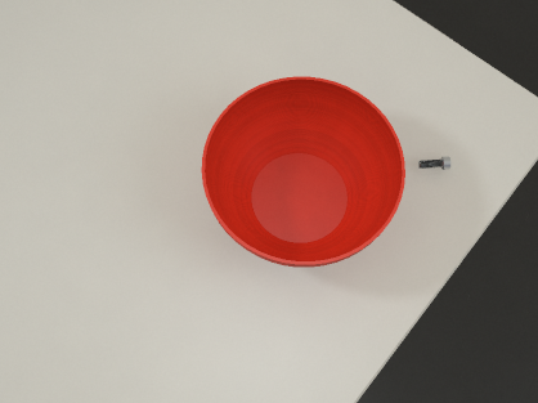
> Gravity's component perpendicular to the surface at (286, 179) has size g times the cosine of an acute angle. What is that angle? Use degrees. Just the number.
0
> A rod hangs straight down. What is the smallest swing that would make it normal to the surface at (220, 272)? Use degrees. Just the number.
0
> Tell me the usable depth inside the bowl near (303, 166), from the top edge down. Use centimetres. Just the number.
7.2
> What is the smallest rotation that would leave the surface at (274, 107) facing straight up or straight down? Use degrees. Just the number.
64
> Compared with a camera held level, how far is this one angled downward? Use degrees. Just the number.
69
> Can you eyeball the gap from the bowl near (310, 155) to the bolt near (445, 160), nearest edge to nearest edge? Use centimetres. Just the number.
5.0
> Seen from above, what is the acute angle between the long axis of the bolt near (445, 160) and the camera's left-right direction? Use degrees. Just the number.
4
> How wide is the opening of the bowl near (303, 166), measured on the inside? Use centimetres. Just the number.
16.8
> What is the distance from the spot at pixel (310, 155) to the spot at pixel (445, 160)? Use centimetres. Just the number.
12.6
